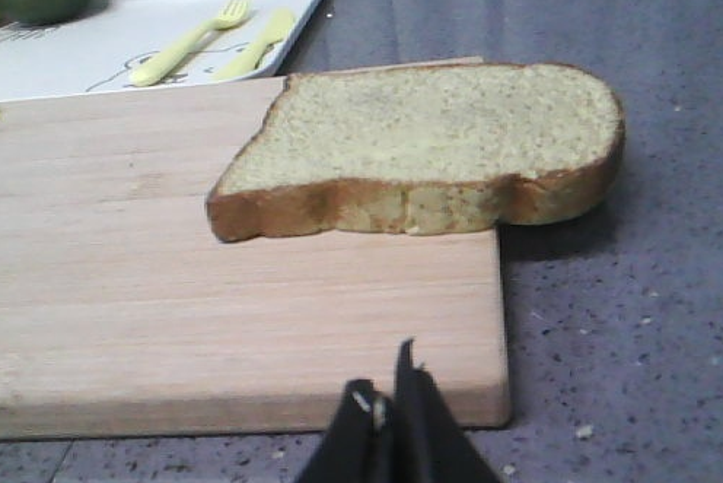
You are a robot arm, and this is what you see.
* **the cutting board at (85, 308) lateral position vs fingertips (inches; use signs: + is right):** -4
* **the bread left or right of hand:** right
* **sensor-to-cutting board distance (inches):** 9
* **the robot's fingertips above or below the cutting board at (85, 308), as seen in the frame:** below
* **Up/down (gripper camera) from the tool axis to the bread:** up
